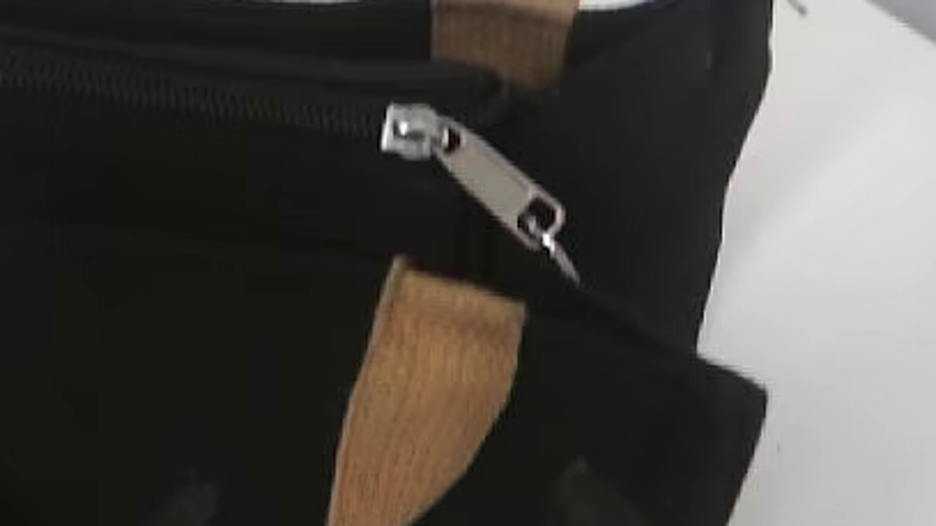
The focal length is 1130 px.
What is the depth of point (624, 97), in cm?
19.3
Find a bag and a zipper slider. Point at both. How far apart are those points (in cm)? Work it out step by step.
Bag: pixel (146, 345), depth ≈ 20.1 cm
Zipper slider: pixel (417, 134), depth ≈ 18.2 cm
Offset across the image ≈ 5.9 cm
Depth offset = 20.1 − 18.2 = 1.9 cm
Total distance = √(offset across the image² + depth offset²) = √(5.9² + 1.9²) = 6.2 cm
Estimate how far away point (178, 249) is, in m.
0.190
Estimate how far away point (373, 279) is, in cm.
18.7
